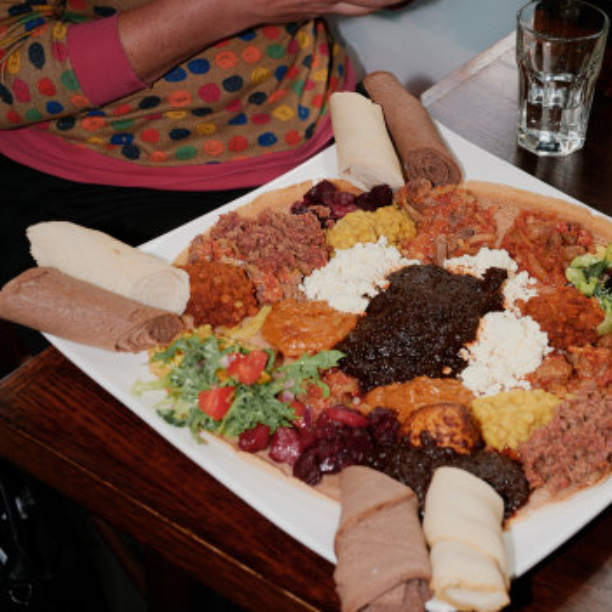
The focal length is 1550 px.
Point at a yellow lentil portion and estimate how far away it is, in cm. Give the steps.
Location: (513, 415)
Edge pixels: (480, 426), (558, 401)
Size in pixels = √((558 − 480)² + (426 − 401)²) = 82 px
Physical size ≈ 6.0 cm
Distance = focal length × physical size ÷ size in pixels = 1550 × 6.0 ÷ 82 = 113.4 cm
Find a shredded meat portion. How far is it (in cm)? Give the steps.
Location: (265, 250)
Edge pixels: (192, 241), (326, 257)
Size in pixels = √((326 − 192)² + (257 − 241)²) = 135 px
Physical size ≈ 11.1 cm
Distance = focal length × physical size ÷ size in pixels = 1550 × 11.1 ÷ 135 = 127.4 cm
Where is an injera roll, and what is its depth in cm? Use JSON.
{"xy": [82, 312], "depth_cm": 117.1}
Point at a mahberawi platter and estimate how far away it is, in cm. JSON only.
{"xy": [319, 508], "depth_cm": 108.1}
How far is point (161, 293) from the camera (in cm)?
120.8
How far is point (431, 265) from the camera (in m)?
1.252
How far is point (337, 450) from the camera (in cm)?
110.1
